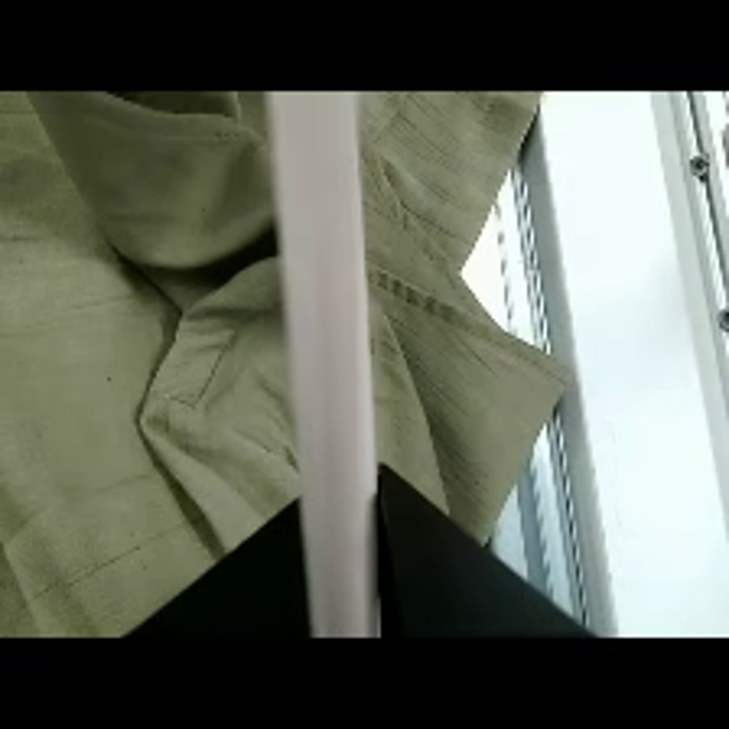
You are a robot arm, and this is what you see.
depth to the spot at x=473, y=170	30 centimetres
the spot at x=662, y=502 camera range	30 centimetres
3D dist the spot at x=24, y=203 to the spot at x=427, y=200	14 centimetres
depth reading for the spot at x=392, y=148	28 centimetres
closer to camera (the spot at x=115, y=440 vs the spot at x=427, y=200)	the spot at x=115, y=440
the spot at x=89, y=255 ↔ the spot at x=115, y=440 distance	6 centimetres
the spot at x=89, y=255 camera distance	23 centimetres
